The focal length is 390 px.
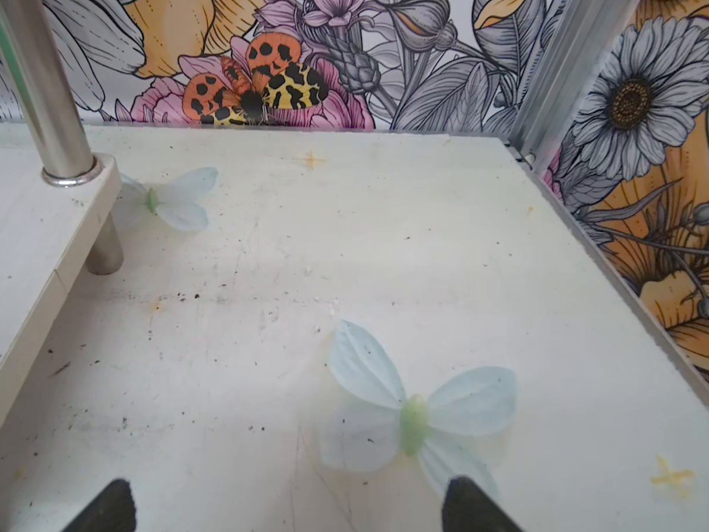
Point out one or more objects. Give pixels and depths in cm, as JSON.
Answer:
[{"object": "pale blue butterfly", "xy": [413, 421], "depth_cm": 21.1}]

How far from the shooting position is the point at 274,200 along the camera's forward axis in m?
0.317

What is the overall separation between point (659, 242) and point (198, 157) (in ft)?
1.296

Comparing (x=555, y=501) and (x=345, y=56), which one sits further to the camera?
(x=345, y=56)

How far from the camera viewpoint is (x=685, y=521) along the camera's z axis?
8.09 inches

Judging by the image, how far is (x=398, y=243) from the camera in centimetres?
30.6

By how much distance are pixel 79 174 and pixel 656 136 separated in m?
0.433

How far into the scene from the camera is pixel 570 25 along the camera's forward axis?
41.7 cm

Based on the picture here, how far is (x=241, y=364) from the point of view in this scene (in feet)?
0.694

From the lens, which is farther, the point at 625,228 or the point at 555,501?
the point at 625,228

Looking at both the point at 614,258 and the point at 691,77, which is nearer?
the point at 691,77

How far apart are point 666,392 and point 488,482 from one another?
13.2 cm

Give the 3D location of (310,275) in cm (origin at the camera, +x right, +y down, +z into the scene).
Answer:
(-3.3, 0.7, 26.7)

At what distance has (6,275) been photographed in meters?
0.142

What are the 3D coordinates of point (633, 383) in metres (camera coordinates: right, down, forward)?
(0.158, 0.064, 0.257)

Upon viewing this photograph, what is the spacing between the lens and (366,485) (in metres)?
0.183

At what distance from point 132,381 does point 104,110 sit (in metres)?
0.329

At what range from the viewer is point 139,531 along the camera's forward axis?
148 millimetres
